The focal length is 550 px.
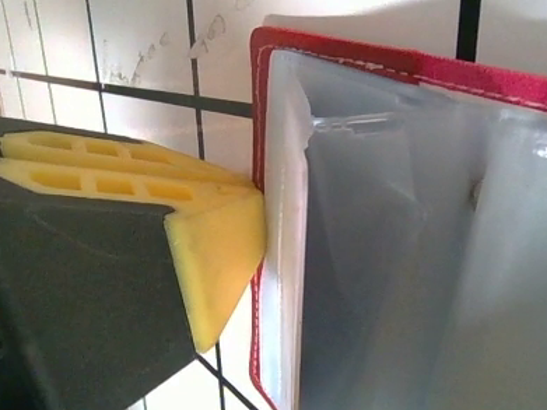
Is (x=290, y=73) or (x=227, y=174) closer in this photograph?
(x=290, y=73)

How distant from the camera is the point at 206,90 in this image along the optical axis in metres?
0.168

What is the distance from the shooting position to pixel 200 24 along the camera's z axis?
0.537 ft

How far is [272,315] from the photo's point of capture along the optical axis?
0.469 ft

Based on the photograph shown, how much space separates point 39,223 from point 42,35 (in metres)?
0.263

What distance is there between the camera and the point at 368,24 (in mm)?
107

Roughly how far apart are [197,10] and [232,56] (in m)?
0.023

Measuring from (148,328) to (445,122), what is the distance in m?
0.072

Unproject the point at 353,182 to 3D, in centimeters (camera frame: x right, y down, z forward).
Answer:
(1.3, -0.4, 9.3)

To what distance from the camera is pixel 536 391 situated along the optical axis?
8.0 cm

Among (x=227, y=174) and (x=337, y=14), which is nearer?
(x=337, y=14)

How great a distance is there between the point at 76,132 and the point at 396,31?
0.089 metres

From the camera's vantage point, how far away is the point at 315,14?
0.120 meters

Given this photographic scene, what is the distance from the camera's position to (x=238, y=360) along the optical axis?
186 millimetres

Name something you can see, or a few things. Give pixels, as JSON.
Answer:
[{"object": "lifted clear sleeve", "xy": [396, 280]}]

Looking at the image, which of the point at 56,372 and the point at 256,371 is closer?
the point at 56,372

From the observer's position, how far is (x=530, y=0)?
3.14 inches

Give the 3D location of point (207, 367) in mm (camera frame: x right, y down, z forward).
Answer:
(-26, 64, 213)
